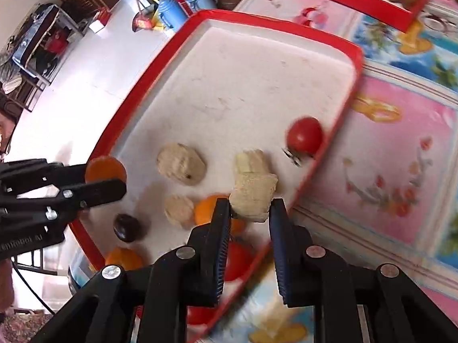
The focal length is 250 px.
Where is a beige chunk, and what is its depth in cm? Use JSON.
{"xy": [180, 162], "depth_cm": 19.5}
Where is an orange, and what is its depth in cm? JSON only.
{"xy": [104, 167], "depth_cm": 17.1}
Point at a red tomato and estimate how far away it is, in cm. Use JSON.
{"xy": [240, 257], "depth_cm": 15.8}
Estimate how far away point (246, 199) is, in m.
0.119
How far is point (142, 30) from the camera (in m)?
1.958
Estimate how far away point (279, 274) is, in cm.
7.5
